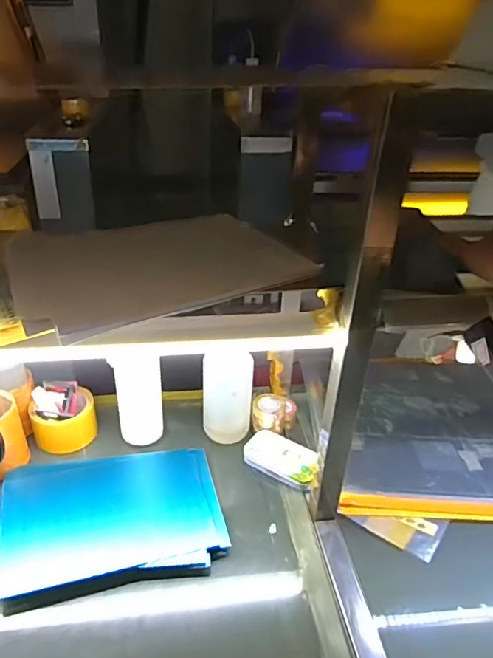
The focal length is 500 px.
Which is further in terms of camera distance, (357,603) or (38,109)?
(38,109)

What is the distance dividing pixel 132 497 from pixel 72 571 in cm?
11.9

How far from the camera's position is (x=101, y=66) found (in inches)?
68.75

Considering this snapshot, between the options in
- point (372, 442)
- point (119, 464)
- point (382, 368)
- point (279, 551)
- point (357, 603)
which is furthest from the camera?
point (382, 368)

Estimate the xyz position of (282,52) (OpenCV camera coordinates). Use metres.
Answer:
(0.114, -0.913, 1.721)

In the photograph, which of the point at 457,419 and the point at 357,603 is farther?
the point at 457,419

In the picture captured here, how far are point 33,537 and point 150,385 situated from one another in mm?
251

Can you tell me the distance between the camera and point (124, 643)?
1.605 ft

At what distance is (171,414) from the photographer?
749mm

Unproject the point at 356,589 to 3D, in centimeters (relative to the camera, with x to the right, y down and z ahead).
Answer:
(12.5, 29.8, 56.4)

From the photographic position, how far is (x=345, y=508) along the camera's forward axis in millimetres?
659

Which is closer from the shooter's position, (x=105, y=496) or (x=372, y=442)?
(x=105, y=496)

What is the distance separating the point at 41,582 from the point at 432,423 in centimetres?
63.9

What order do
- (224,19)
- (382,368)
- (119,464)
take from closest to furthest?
(119,464) < (382,368) < (224,19)

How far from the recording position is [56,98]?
5.397 ft

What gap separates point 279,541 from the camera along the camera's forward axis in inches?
24.31

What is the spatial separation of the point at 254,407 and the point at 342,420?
220 mm

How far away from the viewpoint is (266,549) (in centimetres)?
60.8

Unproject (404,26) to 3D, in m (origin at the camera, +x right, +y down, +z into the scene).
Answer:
(0.526, -1.009, 1.777)

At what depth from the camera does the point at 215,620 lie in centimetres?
52.8

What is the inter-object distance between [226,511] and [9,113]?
1.500 metres

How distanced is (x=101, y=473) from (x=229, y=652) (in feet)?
0.926

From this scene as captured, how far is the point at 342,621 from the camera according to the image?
53.7cm
